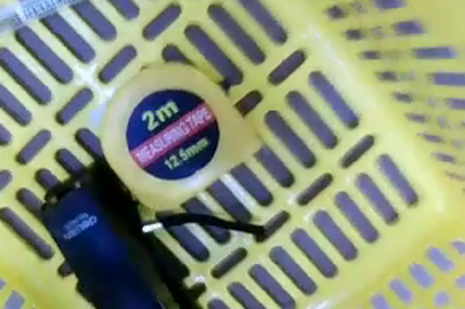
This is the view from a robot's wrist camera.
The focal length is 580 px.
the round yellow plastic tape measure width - 56 millimetres
